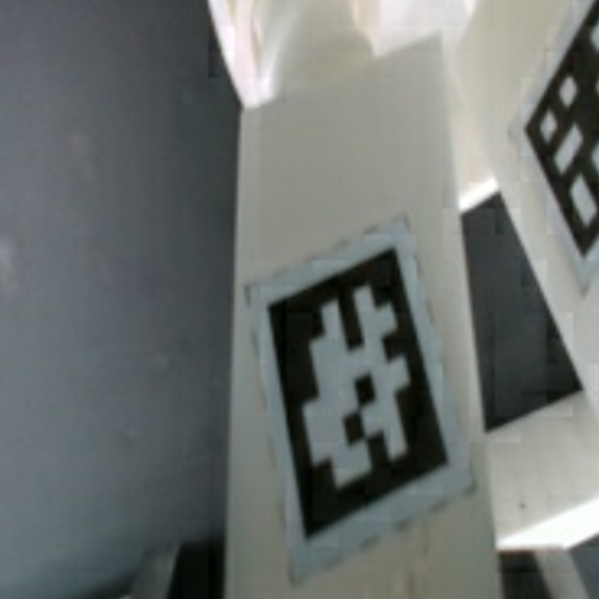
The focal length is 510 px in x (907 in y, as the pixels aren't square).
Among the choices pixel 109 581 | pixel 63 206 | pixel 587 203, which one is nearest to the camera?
pixel 587 203

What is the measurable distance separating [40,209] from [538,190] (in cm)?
14.8

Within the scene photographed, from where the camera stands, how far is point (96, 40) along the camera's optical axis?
0.148 meters

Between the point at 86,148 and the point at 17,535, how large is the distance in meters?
0.137

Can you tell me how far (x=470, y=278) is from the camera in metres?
0.197

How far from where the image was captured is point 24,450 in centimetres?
21.9

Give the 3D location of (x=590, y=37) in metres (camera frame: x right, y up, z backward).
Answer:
(0.054, 0.027, -0.095)

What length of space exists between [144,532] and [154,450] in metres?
0.038

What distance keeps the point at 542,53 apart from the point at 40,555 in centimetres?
24.7

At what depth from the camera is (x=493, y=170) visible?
0.113 metres

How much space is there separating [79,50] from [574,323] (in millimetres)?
132

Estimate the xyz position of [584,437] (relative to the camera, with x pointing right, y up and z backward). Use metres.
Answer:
(0.125, -0.034, -0.222)

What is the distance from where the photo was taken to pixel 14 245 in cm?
17.5

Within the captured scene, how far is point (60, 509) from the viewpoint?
238 millimetres

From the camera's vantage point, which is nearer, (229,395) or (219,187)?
(219,187)

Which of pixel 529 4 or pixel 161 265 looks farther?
pixel 161 265

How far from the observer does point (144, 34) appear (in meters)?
0.148

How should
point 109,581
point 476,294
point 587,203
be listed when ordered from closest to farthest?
1. point 587,203
2. point 476,294
3. point 109,581

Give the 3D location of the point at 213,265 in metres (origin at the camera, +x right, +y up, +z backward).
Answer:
(-0.031, 0.007, -0.185)

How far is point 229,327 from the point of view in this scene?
19.8 centimetres

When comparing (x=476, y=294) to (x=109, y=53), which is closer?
(x=109, y=53)

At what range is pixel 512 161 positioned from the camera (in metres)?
0.109

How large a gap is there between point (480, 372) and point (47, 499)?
19.4 cm
